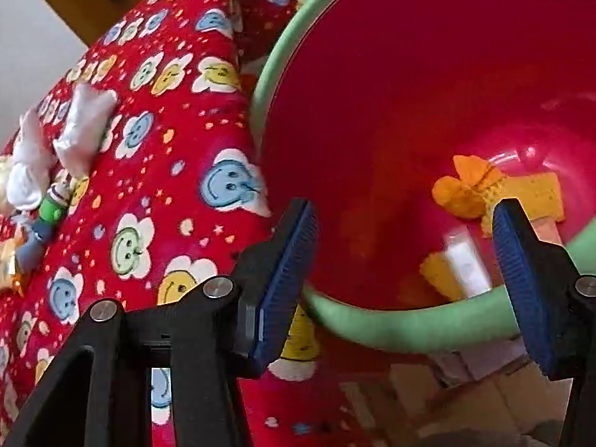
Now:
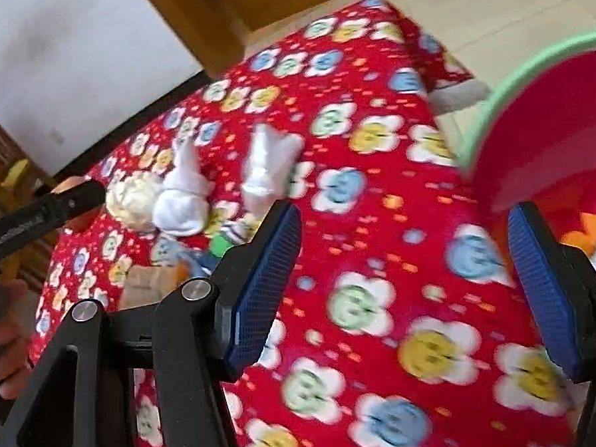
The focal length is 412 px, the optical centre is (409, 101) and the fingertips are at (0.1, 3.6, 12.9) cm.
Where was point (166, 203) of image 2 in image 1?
[13, 178]
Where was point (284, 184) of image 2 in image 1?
[98, 139]
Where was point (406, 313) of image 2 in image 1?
[162, 252]
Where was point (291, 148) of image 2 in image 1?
[105, 104]
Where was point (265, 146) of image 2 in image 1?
[78, 104]
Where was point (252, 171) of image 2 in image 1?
[65, 129]
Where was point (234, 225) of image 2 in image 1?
[56, 187]
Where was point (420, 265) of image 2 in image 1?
[177, 197]
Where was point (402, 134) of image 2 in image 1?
[189, 69]
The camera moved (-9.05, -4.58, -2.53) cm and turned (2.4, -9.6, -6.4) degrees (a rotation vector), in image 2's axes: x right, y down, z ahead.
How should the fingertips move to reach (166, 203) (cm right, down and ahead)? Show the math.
Match in image 1: (13, 178)
Lens distortion: too large to triangulate
Estimated depth ≈ 28.9 cm
Right of the camera ≈ -20.0 cm
Down from the camera ≈ 8.5 cm
Offset = (right, down, depth) − fingertips = (-20.0, 8.5, 28.9) − (0.1, 3.6, 12.9) = (-20.1, 4.9, 16.0) cm
If I closed now, would that point be between the fingertips? no
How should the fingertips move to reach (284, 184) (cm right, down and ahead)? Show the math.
Match in image 1: (98, 139)
Lens distortion: too large to triangulate
Estimated depth ≈ 28.2 cm
Right of the camera ≈ -8.9 cm
Down from the camera ≈ 6.0 cm
Offset = (right, down, depth) − fingertips = (-8.9, 6.0, 28.2) − (0.1, 3.6, 12.9) = (-9.0, 2.4, 15.3) cm
If I closed now, would that point be between the fingertips? no
